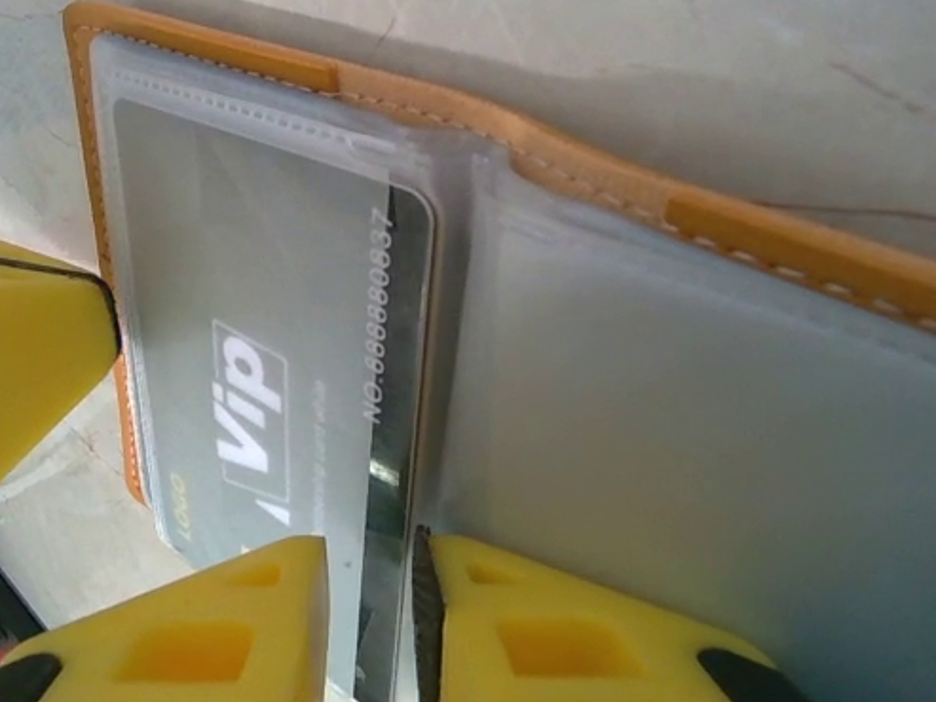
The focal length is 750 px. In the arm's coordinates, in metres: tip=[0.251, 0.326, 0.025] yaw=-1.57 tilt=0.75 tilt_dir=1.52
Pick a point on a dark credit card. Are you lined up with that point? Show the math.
Dark credit card: at (278, 350)
Going straight down, the gripper lands at: (386, 563)
Gap right in the picture ≈ -0.018 m
Gap up in the picture ≈ 0.024 m
Picture right, in the arm's axes = (cos(yaw), sin(yaw)) = (cos(-1.57), sin(-1.57)) = (0.001, -1.000)
Picture up, in the arm's axes = (-sin(yaw), cos(yaw)) = (1.000, 0.001)
Move = gap right · picture right + gap up · picture up = -0.018 · (0.001, -1.000) + 0.024 · (1.000, 0.001) = (0.024, 0.018) m
New position = tip + move = (0.251, 0.326) + (0.024, 0.018) = (0.275, 0.344) m
Distance to move = √(0.024² + 0.018²) = 0.030 m
Lined up (within 0.02 m)? 0.030 ≥ 0.02, so no
